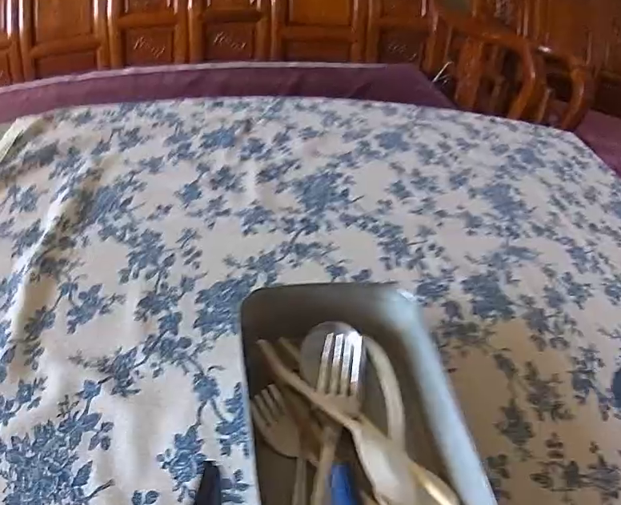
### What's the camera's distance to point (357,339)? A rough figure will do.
The camera is 32 cm from point (357,339).

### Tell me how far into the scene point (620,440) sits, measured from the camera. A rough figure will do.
About 32 cm from the camera.

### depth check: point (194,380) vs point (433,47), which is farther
The more distant is point (433,47).

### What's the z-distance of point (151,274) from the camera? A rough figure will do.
It's roughly 41 cm from the lens.

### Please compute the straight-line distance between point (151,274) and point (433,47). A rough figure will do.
Estimated: 122 cm.

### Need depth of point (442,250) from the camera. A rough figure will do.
I'd estimate 48 cm.

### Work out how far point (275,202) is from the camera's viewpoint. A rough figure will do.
That's 51 cm.

